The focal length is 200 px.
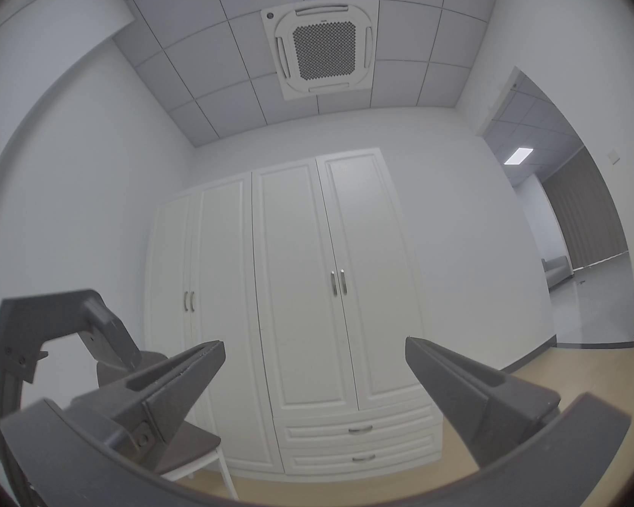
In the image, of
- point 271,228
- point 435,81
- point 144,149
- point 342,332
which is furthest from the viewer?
point 435,81

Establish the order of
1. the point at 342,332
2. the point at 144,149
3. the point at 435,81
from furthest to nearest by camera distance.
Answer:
1. the point at 435,81
2. the point at 144,149
3. the point at 342,332

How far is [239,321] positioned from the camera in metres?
0.885

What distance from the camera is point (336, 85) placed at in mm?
1555

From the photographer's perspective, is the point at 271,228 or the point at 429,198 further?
the point at 429,198

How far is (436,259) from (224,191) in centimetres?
158.1

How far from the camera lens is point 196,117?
1607 mm

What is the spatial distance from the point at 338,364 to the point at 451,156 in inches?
83.41

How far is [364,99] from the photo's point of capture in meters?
1.779

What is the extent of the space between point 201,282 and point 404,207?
5.044ft

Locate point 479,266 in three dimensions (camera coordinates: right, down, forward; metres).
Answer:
(1.333, 0.115, 1.338)

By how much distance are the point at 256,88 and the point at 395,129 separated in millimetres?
1478

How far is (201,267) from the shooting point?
975 millimetres

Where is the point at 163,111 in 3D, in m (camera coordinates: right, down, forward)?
(-1.563, -1.432, 1.365)

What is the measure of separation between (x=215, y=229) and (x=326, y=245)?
62.6 cm

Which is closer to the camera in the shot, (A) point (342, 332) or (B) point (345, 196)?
(A) point (342, 332)

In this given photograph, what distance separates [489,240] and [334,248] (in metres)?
1.489

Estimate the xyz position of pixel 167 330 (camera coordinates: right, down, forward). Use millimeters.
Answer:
(-839, 444, 898)

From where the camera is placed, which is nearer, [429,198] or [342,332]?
[342,332]

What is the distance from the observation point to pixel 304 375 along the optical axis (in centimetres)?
80.2

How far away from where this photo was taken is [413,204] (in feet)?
5.019

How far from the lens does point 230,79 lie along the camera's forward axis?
1322 mm

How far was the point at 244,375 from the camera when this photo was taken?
0.817 meters
